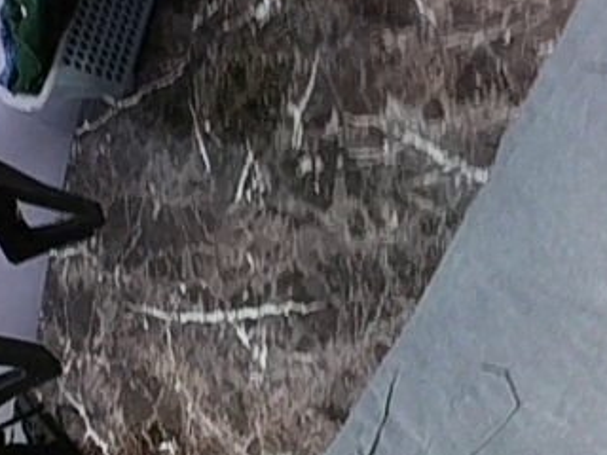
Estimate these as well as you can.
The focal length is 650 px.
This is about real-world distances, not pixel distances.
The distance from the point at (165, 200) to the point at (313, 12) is 22.6 centimetres.
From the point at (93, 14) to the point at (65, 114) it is 27.5 centimetres.
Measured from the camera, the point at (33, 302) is 85.4 centimetres away.
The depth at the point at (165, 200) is 58.7 centimetres.
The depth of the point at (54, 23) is 55.4 centimetres.
